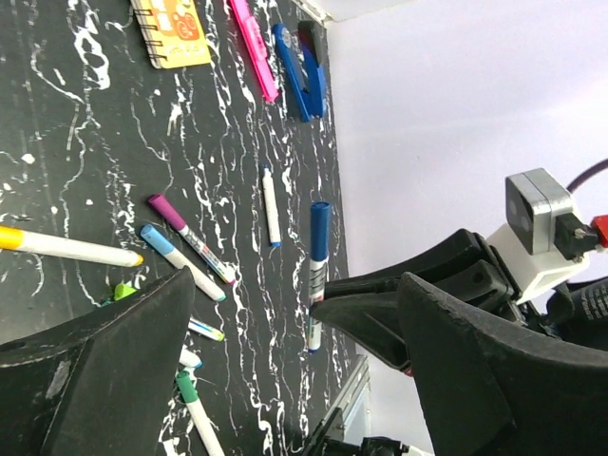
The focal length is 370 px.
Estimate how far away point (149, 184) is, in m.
0.326
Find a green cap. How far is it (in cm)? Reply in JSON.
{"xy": [184, 384], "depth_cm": 34.4}
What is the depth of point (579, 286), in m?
0.260
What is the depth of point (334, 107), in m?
0.796
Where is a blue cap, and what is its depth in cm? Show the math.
Position in the image: (150, 235)
Edge pixels: (142, 227), (169, 252)
Size in the image = sqrt((169 - 142)**2 + (252 - 227)**2) = 37 px
Physical size ~ 3.3 cm
Distance = focal length * physical size / size in the image = 370 * 3.3 / 37 = 33.0 cm
